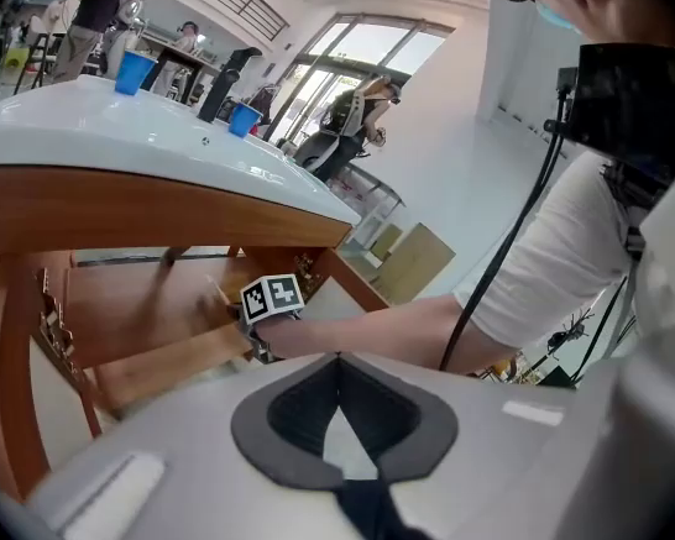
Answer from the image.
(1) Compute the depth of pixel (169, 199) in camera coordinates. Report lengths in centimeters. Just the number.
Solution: 12.7
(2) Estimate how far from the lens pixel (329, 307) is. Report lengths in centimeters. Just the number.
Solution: 49.1
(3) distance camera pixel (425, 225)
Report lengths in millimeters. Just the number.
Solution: 2134
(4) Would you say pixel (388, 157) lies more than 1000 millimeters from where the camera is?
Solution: yep
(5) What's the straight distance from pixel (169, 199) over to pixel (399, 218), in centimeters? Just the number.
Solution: 241.1
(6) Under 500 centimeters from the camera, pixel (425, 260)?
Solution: yep
